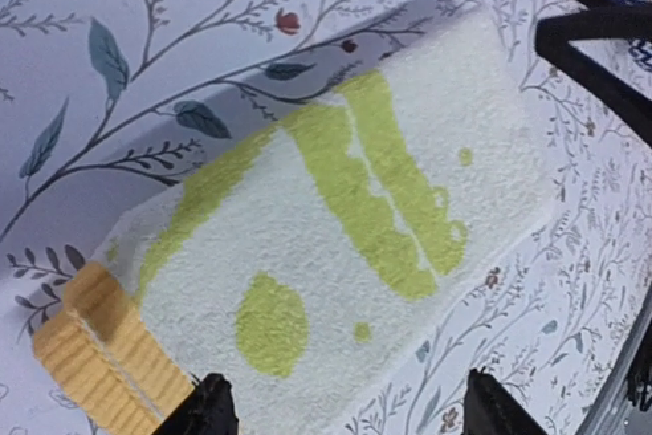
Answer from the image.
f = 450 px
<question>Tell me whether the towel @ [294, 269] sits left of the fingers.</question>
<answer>yep</answer>
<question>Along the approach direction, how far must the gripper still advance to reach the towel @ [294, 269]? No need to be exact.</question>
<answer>6 centimeters</answer>
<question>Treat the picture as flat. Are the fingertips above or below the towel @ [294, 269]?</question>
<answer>below</answer>
